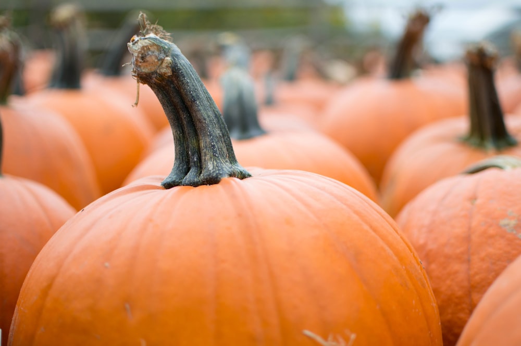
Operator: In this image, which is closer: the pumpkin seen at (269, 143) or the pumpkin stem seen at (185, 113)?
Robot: pumpkin stem
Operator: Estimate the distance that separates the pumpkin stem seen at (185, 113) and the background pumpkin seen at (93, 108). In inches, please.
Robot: 19.6
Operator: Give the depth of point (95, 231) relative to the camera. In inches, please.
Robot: 24.9
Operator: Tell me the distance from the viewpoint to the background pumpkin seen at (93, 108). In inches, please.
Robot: 44.8
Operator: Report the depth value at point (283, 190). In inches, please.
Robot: 25.4
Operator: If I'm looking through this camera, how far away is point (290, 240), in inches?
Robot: 24.1
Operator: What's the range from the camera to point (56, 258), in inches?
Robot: 24.9
